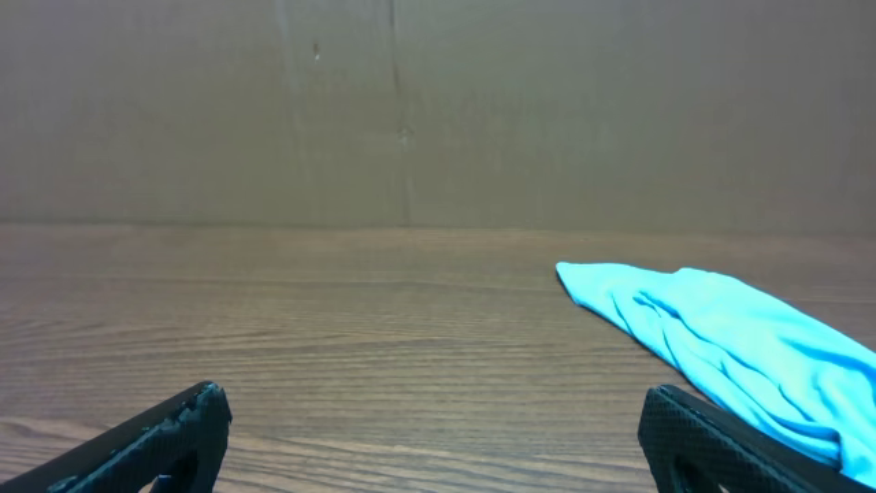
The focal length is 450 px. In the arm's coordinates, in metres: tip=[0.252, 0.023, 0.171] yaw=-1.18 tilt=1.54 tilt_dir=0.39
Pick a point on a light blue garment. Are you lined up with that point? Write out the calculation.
Light blue garment: pixel (774, 364)
Spot straight below the gripper: below the image
Offset right in the image ~ 0.254 m
Offset up in the image ~ 0.192 m
Image right, in the arm's axes = (cos(yaw), sin(yaw)) = (cos(-1.18), sin(-1.18)) = (0.381, -0.925)
Image up, in the arm's axes = (-sin(yaw), cos(yaw)) = (0.925, 0.381)
Move = offset right * image right + offset up * image up = 0.254 * (0.381, -0.925) + 0.192 * (0.925, 0.381) = (0.274, -0.162) m
Goal = tip + move = (0.252, 0.023) + (0.274, -0.162) = (0.526, -0.139) m
Distance to move = sqrt(0.274**2 + (-0.162)**2) = 0.318 m
Lined up (within 0.02 m)? 0.318 >= 0.02, so no
